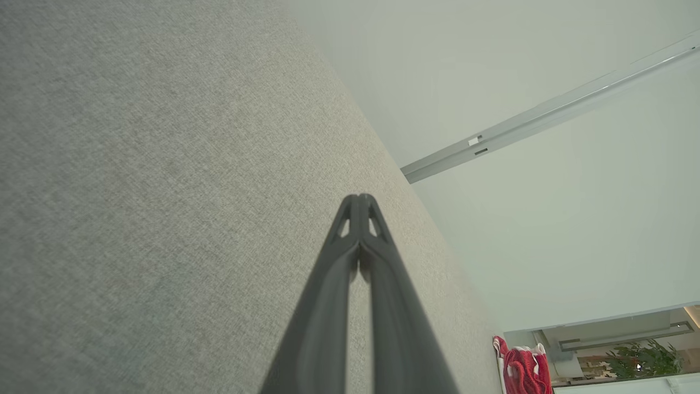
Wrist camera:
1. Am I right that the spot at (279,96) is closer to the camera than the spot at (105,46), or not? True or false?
False.
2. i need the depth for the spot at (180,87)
17 cm.
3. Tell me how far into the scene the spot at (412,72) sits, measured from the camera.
67 cm.
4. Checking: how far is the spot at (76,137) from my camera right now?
12 cm.
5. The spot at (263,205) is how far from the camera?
19 cm.
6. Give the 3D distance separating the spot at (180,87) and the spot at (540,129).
80 cm.
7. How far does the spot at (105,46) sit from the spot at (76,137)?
6 cm.
